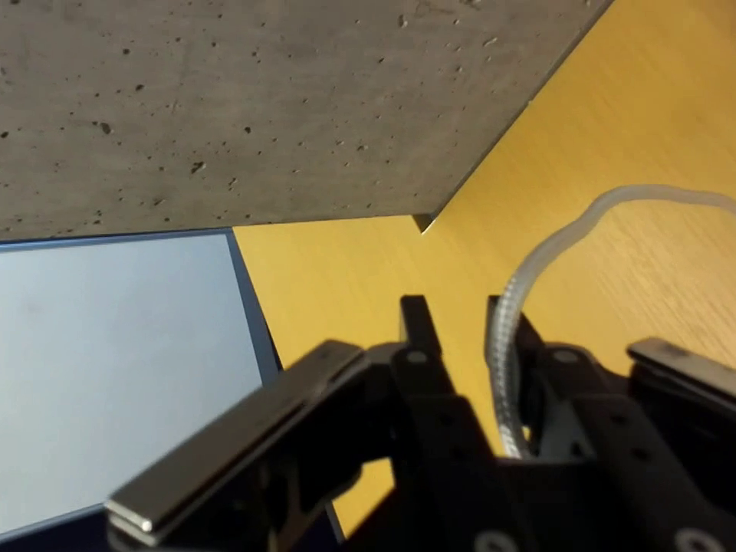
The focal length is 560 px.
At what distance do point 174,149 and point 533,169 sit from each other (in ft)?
1.047

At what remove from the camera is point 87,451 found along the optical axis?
189.9 centimetres

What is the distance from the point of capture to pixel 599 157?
47.0 cm

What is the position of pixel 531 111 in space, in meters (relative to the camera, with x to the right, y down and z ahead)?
(0.151, -0.152, 0.521)

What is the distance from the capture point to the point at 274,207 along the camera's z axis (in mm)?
492

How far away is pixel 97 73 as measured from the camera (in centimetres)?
31.3

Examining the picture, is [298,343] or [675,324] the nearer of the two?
[675,324]

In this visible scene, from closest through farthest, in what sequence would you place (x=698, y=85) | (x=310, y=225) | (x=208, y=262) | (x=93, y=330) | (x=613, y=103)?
(x=698, y=85) < (x=613, y=103) < (x=310, y=225) < (x=93, y=330) < (x=208, y=262)

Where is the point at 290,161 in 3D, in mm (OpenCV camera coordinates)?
(-63, -92, 452)

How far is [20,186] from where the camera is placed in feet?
1.155

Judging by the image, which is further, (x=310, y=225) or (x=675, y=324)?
(x=310, y=225)

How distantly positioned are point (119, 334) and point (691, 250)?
203.7cm

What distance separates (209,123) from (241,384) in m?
1.955

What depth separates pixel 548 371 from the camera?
121 millimetres

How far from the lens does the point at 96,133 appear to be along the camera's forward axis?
0.345 m

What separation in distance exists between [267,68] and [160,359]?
1.941 meters

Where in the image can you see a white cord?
[527, 277]

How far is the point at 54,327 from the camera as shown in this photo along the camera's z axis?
198.0cm
